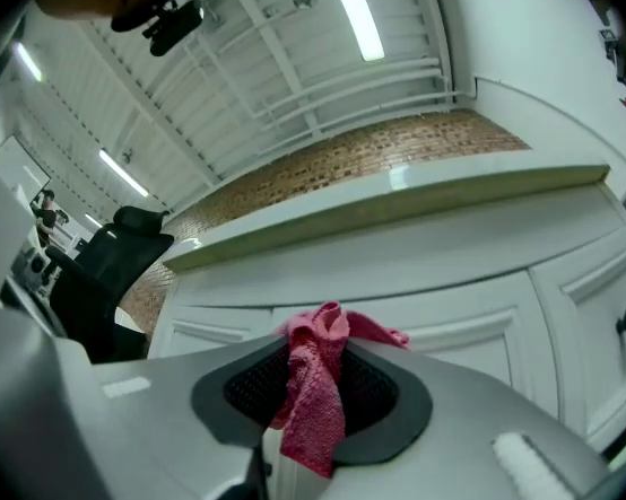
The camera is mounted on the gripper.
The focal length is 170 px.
What distance is pixel (313, 97) from the camera at? Answer in a sentence.
Answer:
Looking through the camera, pixel (313, 97) is about 59.8 inches away.
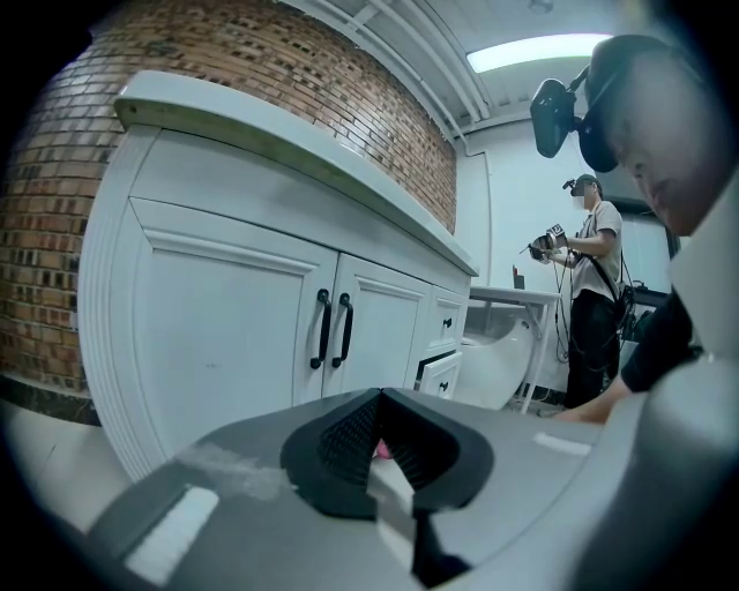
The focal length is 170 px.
What distance is pixel (348, 221) from the camera at? Answer in a sentence.
Answer:
Looking through the camera, pixel (348, 221) is about 10.6 inches away.
